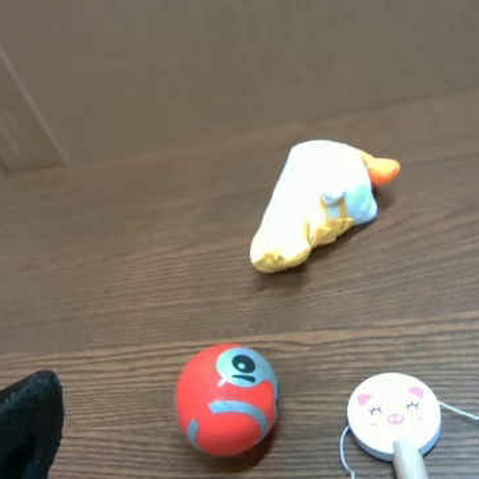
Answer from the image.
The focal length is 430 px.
Query: Between saying the round pig-faced rattle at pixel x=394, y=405 is on the photo's right and saying it is on the photo's left, which is accurate, the first or the second?
Result: the first
Query: Suppose the image were accidentally flipped horizontally. Would the round pig-faced rattle then show up to the left or right of the red ball?
Result: left
